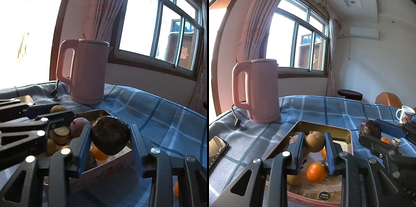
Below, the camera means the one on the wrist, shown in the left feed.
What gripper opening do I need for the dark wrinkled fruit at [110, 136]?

approx. 37mm

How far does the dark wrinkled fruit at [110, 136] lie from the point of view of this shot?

approx. 107mm

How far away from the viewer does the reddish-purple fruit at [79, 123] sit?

approx. 235mm

